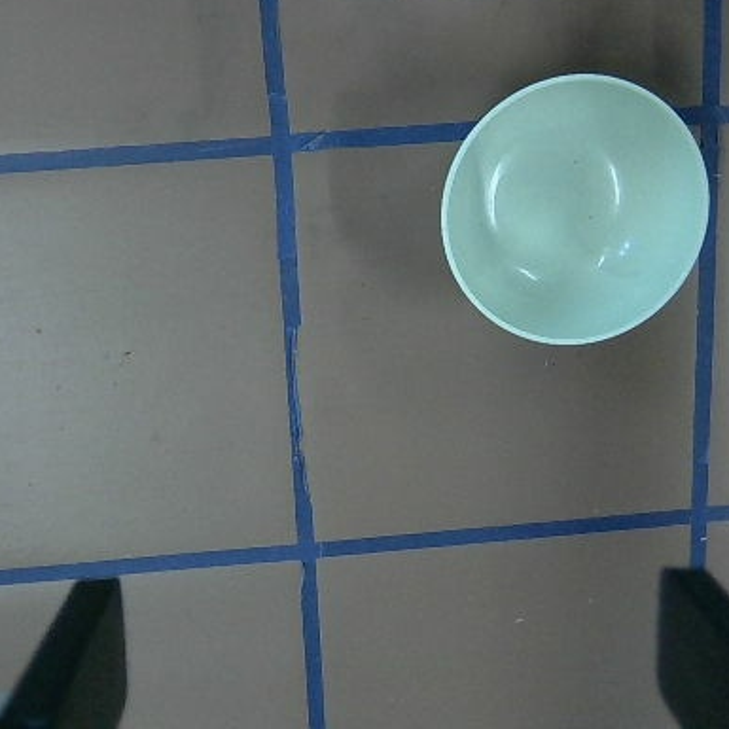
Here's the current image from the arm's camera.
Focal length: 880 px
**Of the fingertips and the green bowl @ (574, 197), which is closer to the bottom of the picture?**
The fingertips.

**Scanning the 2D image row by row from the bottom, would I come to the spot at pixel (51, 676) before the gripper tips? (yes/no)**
Yes.

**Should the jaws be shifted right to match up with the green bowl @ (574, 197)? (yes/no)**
yes

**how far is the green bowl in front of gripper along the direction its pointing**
About 339 mm.

